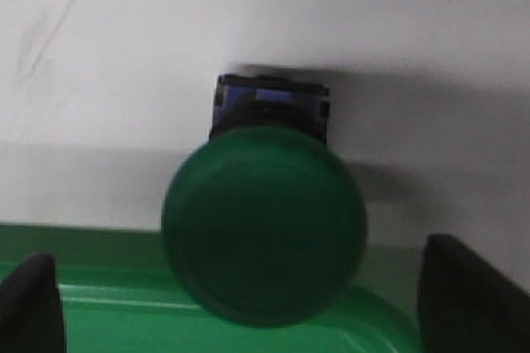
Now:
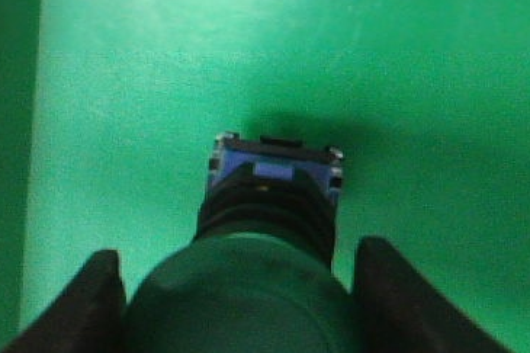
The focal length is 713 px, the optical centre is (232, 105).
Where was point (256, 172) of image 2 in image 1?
moved
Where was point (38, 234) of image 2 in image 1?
out of view
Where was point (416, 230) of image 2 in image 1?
out of view
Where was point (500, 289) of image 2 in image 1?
out of view
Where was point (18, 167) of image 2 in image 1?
out of view
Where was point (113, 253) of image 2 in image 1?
on the gripper
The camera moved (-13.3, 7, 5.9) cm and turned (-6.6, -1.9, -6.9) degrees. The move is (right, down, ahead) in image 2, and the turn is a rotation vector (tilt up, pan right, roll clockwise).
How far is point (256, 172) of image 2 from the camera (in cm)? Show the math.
Same point in image 1: it moved, so can't triangulate
Depth ≈ 16.2 cm
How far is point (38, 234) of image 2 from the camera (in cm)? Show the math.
Same point in image 1: out of view, so can't triangulate
Depth ≈ 20.8 cm
